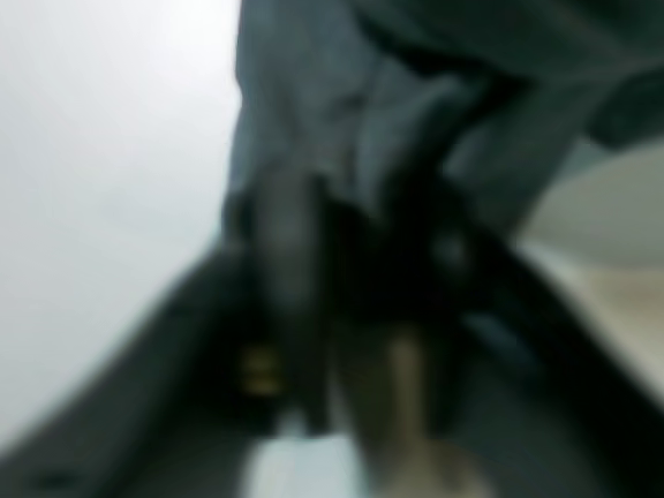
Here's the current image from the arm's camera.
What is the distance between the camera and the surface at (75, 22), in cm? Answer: 15.6 cm
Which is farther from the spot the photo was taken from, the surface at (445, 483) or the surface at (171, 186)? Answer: The surface at (171, 186)
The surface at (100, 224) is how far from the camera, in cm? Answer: 14.9 cm
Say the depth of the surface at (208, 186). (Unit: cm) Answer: 14.2 cm
